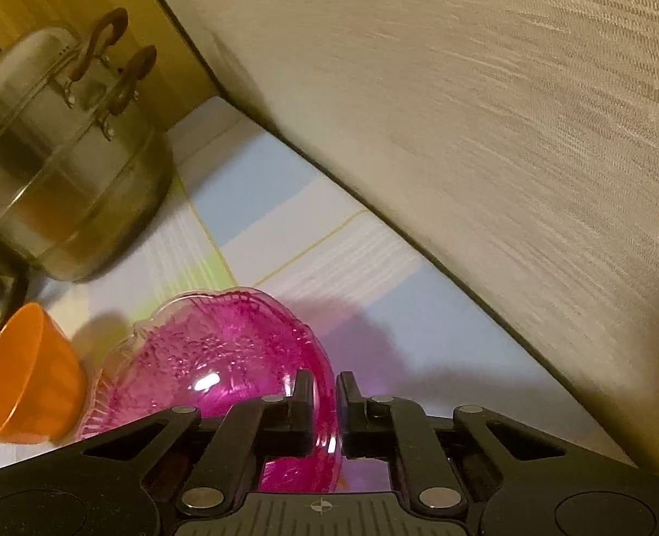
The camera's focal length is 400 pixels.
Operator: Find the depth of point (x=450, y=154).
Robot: 16.6 cm
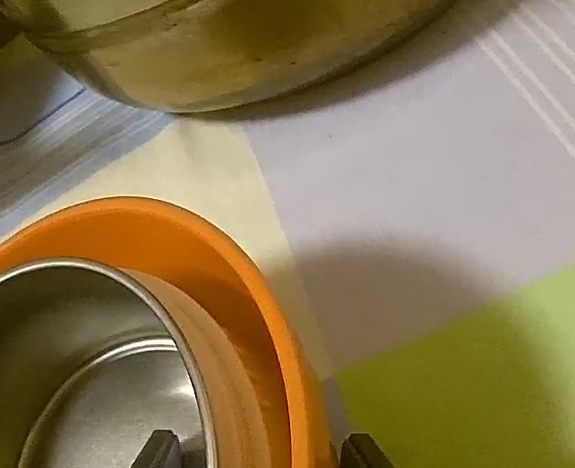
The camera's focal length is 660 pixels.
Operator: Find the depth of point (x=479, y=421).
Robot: 17.3 cm
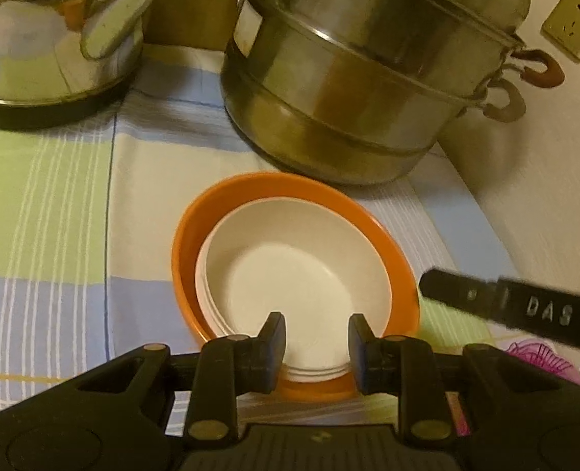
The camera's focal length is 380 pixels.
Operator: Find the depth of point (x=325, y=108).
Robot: 30.4 cm
